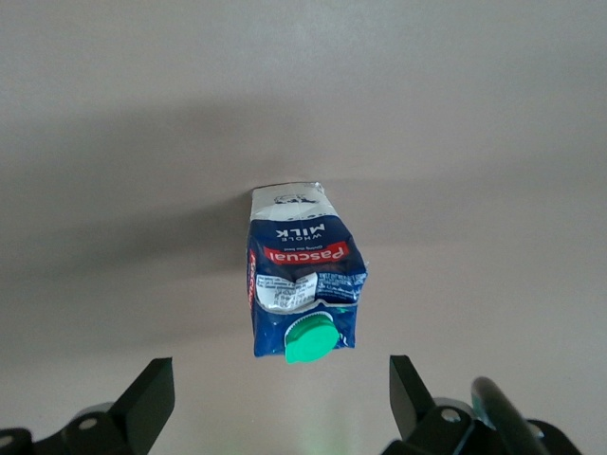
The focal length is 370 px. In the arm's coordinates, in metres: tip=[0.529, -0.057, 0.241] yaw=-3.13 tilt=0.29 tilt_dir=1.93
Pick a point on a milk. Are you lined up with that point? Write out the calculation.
Milk: at (303, 284)
Going straight down, the gripper lands at: (277, 304)
Error right in the image: about 0.015 m
Error up in the image: about 0.011 m
Image right, in the arm's axes = (cos(yaw), sin(yaw)) = (cos(-3.13), sin(-3.13)) = (-1.000, -0.012)
Image up, in the arm's axes = (-sin(yaw), cos(yaw)) = (0.012, -1.000)
Move = error right * image right + error up * image up = 0.015 * (-1.000, -0.012) + 0.011 * (0.012, -1.000) = (-0.015, -0.011) m
New position = tip + move = (0.529, -0.057) + (-0.015, -0.011) = (0.514, -0.068) m
Length of the move = sqrt((-0.015)^2 + (-0.011)^2) = 0.019 m
Lined up (within 0.02 m)? 0.019 < 0.02, so yes
